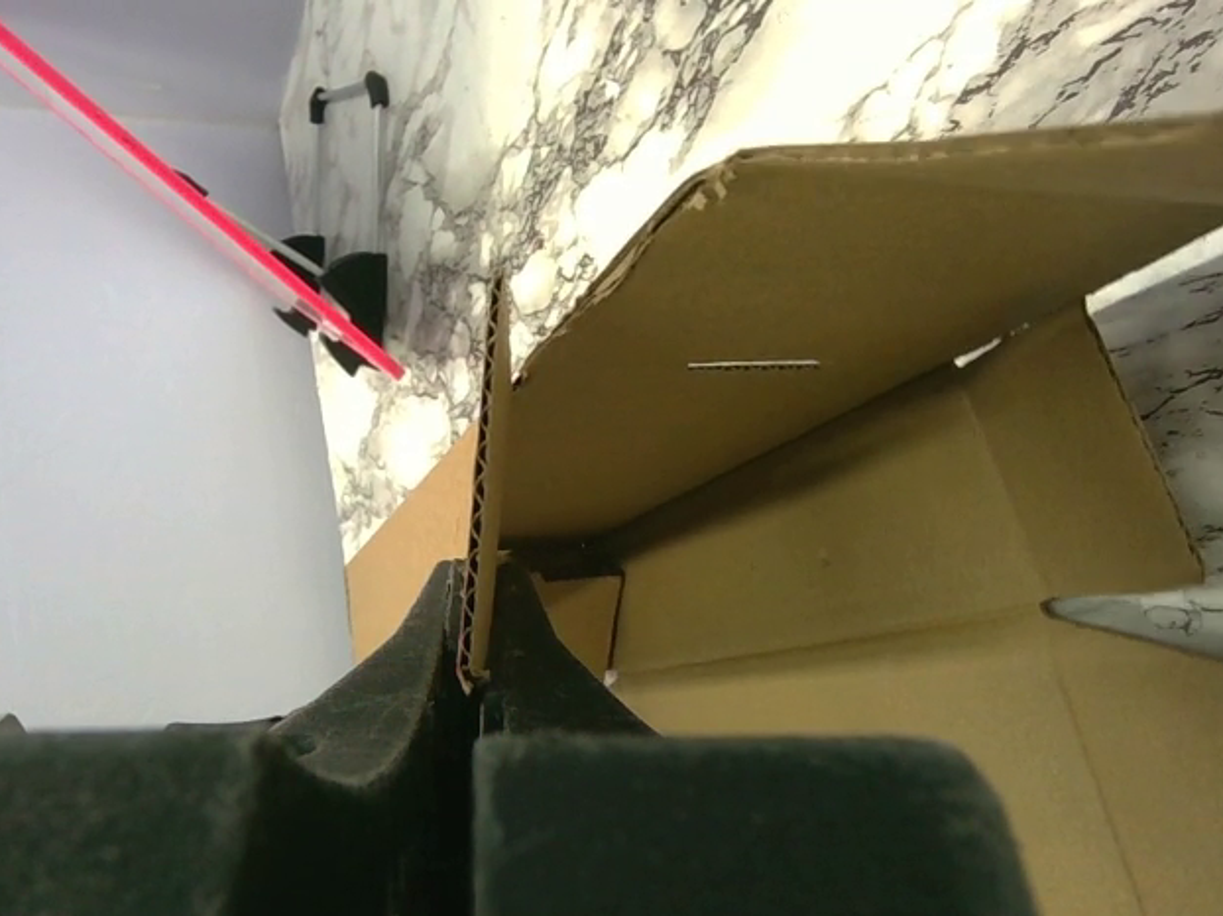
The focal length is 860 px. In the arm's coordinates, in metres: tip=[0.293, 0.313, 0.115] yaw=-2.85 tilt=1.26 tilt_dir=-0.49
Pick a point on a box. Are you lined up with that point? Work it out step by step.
Box: pixel (864, 531)
Going straight down, the gripper lands at: (886, 535)
Error right in the picture ≈ -0.005 m
Error up in the picture ≈ 0.000 m
Picture right, in the arm's axes = (cos(yaw), sin(yaw)) = (cos(-2.85), sin(-2.85)) = (-0.958, -0.287)
Picture up, in the arm's axes = (-sin(yaw), cos(yaw)) = (0.287, -0.958)
Move = error right × picture right + error up × picture up = -0.005 × (-0.958, -0.287) + 0.000 × (0.287, -0.958) = (0.005, 0.001) m
Target = tip + move = (0.293, 0.313) + (0.005, 0.001) = (0.298, 0.314) m
Length of the move = √(0.005² + 0.001²) = 0.005 m
Lined up (within 0.02 m)? 0.005 < 0.02, so yes
